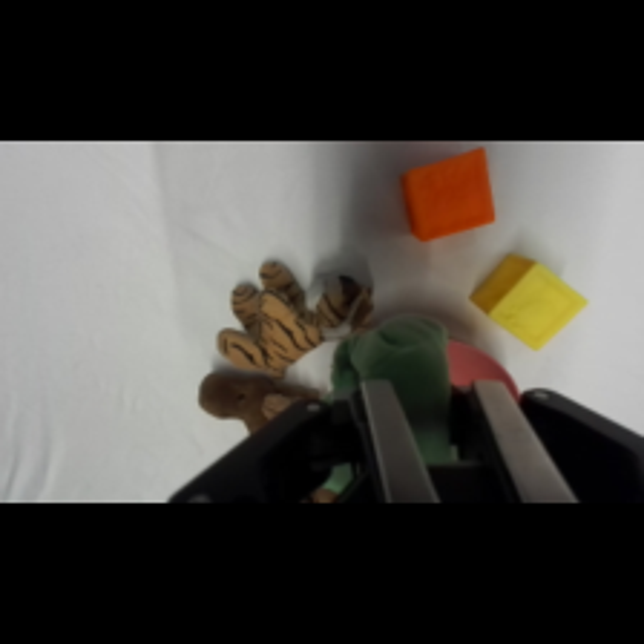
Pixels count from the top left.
Does the yellow cube stretch wider than 5 centimeters? Yes.
What's the depth of the yellow cube in this frame? Reply in plain English. Roughly 28.5 centimeters from the viewpoint.
